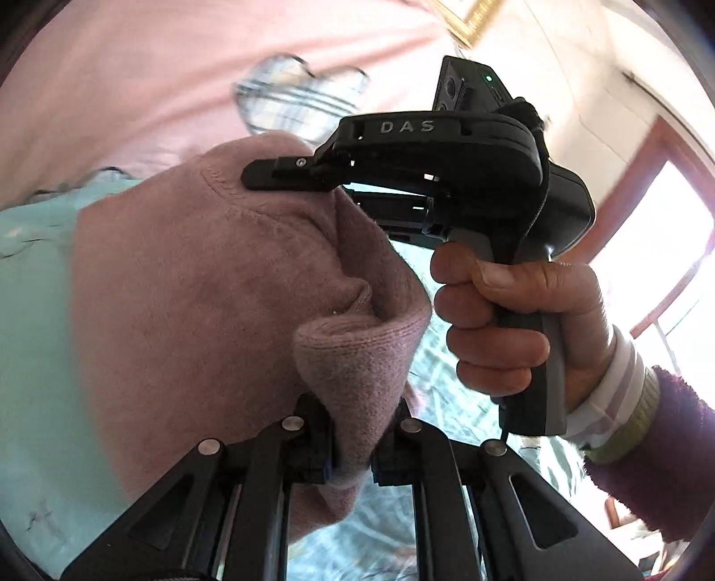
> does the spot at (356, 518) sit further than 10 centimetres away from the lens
yes
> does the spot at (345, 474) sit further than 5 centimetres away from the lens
yes
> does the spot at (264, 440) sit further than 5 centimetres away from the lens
yes
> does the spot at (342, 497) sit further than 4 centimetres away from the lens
yes
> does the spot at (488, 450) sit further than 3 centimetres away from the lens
yes
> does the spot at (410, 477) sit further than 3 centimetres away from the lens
yes
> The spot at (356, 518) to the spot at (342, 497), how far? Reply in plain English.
Between the spot at (356, 518) and the spot at (342, 497), the distance is 15.5 centimetres.
